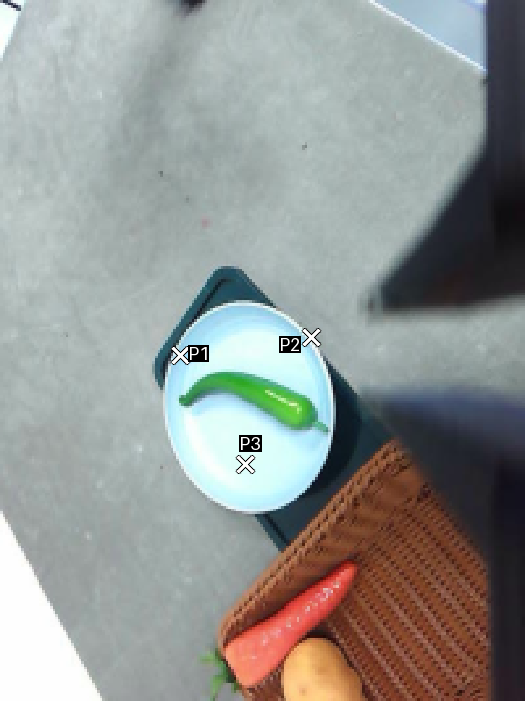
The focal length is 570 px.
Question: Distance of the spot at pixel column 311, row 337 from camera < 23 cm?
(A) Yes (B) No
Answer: (B) No

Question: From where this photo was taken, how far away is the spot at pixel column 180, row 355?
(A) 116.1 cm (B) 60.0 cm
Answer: (B) 60.0 cm

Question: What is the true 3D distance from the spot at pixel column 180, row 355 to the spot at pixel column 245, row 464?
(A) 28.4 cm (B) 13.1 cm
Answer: (B) 13.1 cm

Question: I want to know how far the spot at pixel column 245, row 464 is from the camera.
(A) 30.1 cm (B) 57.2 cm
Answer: (B) 57.2 cm

